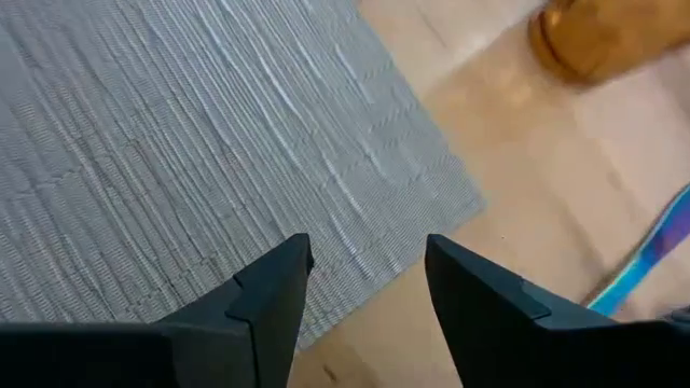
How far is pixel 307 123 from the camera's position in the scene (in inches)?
6.43

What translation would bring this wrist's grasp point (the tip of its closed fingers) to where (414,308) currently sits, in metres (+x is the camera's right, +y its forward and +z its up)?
(0.020, 0.043, -0.031)

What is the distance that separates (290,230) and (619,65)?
0.19 meters

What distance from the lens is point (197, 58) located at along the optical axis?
0.16 metres

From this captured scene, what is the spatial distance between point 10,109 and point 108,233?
2.40 inches

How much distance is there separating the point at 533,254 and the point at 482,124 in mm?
71

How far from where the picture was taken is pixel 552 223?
18.1cm

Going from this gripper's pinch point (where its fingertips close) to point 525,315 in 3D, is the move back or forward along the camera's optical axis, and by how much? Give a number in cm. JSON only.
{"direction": "back", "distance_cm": 4.9}

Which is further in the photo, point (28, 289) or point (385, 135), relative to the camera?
point (385, 135)

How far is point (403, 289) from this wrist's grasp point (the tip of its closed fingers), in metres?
0.05

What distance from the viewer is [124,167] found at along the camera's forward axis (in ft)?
0.46

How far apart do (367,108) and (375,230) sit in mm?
59

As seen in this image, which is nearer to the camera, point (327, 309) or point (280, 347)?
point (280, 347)

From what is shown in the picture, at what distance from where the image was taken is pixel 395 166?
167 millimetres

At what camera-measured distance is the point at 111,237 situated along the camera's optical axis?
0.13 metres

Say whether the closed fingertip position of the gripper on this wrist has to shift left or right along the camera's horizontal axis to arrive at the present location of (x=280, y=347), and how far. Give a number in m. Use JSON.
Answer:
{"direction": "left", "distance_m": 0.025}

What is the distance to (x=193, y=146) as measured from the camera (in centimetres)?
14.9

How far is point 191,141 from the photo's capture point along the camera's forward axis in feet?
0.49

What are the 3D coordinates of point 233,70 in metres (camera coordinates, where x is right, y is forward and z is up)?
(-0.051, 0.160, 0.057)

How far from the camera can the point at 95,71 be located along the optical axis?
0.14 m

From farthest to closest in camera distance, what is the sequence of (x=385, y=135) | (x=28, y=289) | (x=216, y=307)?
1. (x=385, y=135)
2. (x=28, y=289)
3. (x=216, y=307)

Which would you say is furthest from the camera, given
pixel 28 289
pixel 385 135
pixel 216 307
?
pixel 385 135

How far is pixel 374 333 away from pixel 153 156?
11.7 cm

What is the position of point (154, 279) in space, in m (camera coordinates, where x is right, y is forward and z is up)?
(-0.073, 0.134, -0.033)

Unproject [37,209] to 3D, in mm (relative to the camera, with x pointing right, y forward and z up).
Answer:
(-114, 128, -5)

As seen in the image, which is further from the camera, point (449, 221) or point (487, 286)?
point (449, 221)

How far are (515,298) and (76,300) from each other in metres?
0.14
